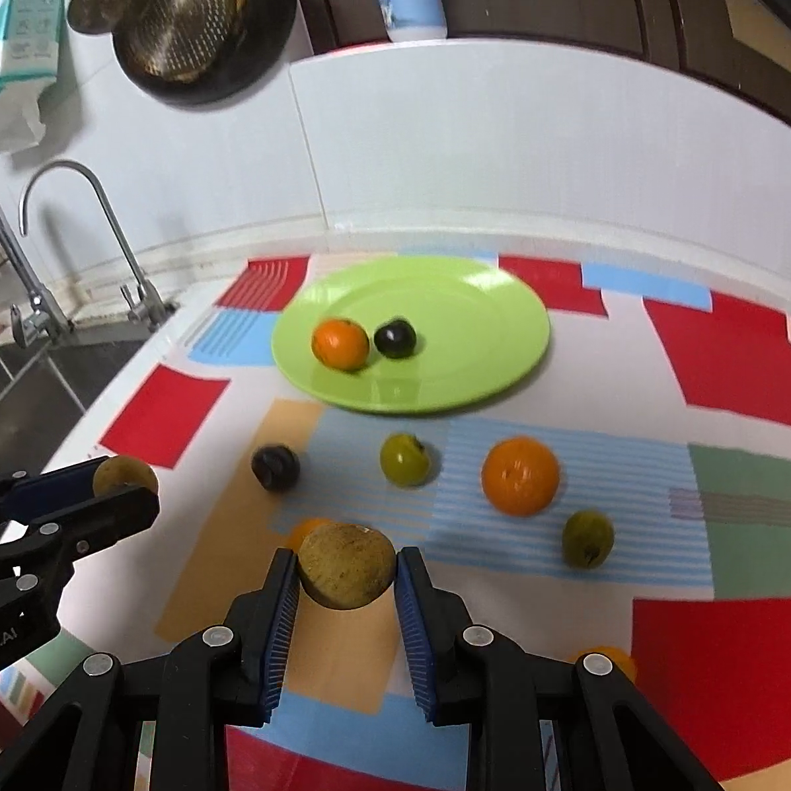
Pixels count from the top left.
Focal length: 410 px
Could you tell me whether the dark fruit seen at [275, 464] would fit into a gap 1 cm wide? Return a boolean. false
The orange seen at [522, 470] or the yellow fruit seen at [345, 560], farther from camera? the orange
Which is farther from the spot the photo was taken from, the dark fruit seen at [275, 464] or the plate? the plate
